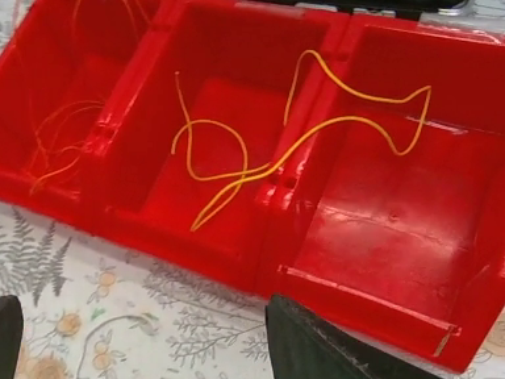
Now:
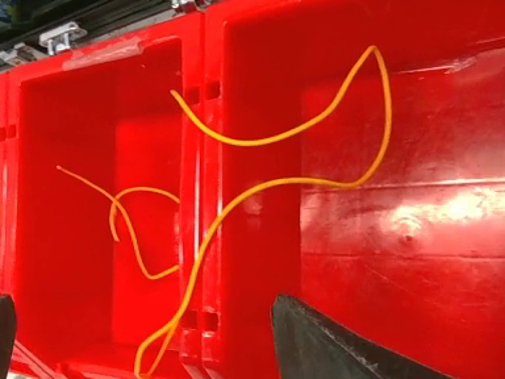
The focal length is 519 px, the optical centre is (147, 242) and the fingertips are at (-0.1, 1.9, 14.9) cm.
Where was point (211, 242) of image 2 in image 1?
[309, 137]
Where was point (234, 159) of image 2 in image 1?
[342, 98]
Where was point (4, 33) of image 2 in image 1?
out of view
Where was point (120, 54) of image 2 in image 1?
[287, 13]
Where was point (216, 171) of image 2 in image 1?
[328, 99]
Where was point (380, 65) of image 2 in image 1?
[426, 101]
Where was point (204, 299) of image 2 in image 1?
[291, 169]
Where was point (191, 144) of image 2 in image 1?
[305, 84]
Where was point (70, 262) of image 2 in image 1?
[147, 141]
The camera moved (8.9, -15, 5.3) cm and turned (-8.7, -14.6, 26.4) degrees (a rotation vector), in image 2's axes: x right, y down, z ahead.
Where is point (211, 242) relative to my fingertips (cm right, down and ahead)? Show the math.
Same point in image 1: (309, 137)
Lens distortion: small
Without the rotation = (309, 137) rotated by (8.7, 14.6, -26.4) degrees = (382, -69)
Shift in y = -69 − 242 = -311 px
Pixels from centre = -69 − 242 = -311 px
Depth = (focal length × move down − pixels from centre × move ahead) / shift = (519 × (-15) − (-311) × 5.3) / (-311) = (-7785 − (-1648.3)) / (-311) = -6136.7 / (-311) = 19.7 cm
Right of the camera = (x − centre x) × depth / focal length = (211 − 147) × 19.7 / 519 = 2.4 cm
Down from the camera = (y − centre y) × depth / focal length = (242 − 242) × 19.7 / 519 = 0.0 cm
From the fingertips = (right, down, depth) − fingertips = (2.4, 0.0, 19.7) − (-0.1, 1.9, 14.9) = (2.5, -1.9, 4.8) cm
Between the fingers? no
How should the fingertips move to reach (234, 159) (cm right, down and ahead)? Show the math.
Same point in image 1: (342, 98)
Lens distortion: small
Without the rotation = (342, 98) rotated by (8.7, 14.6, -26.4) degrees = (401, -137)
Shift in y = -137 − 159 = -296 px
Pixels from centre = -137 − 242 = -379 px
Depth = (focal length × move down − pixels from centre × move ahead) / shift = (519 × (-15) − (-379) × 5.3) / (-296) = (-7785 − (-2008.7)) / (-296) = -5776.3 / (-296) = 19.5 cm
Right of the camera = (x − centre x) × depth / focal length = (234 − 147) × 19.5 / 519 = 3.3 cm
Down from the camera = (y − centre y) × depth / focal length = (159 − 242) × 19.5 / 519 = -3.1 cm
From the fingertips = (right, down, depth) − fingertips = (3.3, -3.1, 19.5) − (-0.1, 1.9, 14.9) = (3.4, -5.0, 4.6) cm
Between the fingers? no
